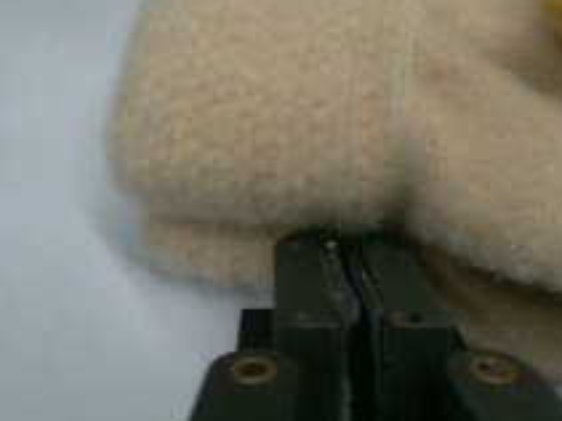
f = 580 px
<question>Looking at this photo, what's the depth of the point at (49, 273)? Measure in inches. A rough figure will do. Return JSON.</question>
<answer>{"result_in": 5}</answer>
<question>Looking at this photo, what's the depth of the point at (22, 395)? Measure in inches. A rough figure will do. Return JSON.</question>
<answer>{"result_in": 4}</answer>
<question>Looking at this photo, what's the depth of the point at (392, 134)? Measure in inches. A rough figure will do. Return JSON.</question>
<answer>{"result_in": 3}</answer>
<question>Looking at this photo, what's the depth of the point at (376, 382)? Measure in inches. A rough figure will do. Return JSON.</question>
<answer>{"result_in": 3}</answer>
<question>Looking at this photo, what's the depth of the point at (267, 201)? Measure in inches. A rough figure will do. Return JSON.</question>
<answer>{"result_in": 3}</answer>
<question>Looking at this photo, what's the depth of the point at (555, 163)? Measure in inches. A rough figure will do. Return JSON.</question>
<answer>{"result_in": 3}</answer>
